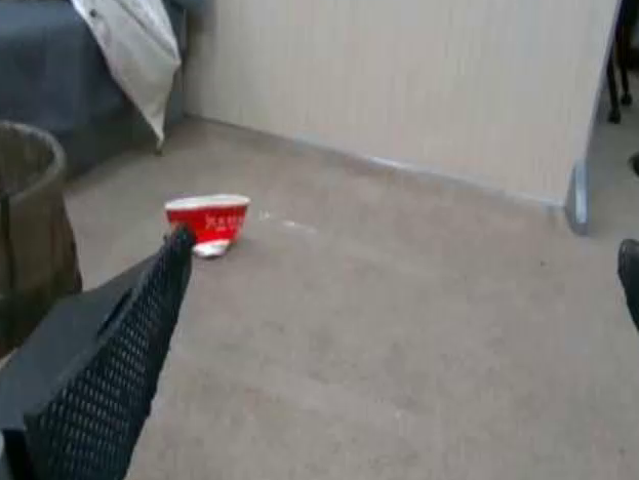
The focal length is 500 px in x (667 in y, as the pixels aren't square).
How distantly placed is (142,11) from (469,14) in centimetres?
81.3

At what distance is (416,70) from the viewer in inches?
54.27

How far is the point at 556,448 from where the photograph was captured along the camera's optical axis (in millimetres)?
671

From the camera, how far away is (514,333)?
87.9 centimetres

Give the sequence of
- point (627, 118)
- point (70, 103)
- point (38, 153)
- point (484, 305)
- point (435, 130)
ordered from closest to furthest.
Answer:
point (38, 153) < point (484, 305) < point (70, 103) < point (435, 130) < point (627, 118)

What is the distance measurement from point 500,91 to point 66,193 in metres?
1.077

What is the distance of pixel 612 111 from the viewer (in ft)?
7.155

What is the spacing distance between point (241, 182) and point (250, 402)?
648 millimetres

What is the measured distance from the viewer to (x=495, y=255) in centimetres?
109.7

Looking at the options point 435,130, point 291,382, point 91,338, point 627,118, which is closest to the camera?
point 91,338

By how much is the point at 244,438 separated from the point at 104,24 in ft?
2.798

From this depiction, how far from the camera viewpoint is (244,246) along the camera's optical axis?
1.050 m

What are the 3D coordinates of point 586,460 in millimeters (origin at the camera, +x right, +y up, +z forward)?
(370, -230, 656)

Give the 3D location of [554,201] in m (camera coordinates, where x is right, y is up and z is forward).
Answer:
(0.657, 0.081, 1.351)

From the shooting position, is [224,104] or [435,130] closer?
[435,130]

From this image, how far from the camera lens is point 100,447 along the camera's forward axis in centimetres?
8.6

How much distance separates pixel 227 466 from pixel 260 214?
0.589 meters

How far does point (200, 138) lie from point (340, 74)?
0.425 metres

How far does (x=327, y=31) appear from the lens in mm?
1432

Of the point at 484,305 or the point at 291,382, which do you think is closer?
the point at 291,382

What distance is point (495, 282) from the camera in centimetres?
101.0

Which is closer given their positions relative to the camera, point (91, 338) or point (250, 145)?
point (91, 338)

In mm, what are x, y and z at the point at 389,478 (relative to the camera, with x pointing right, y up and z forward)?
(89, -227, 623)
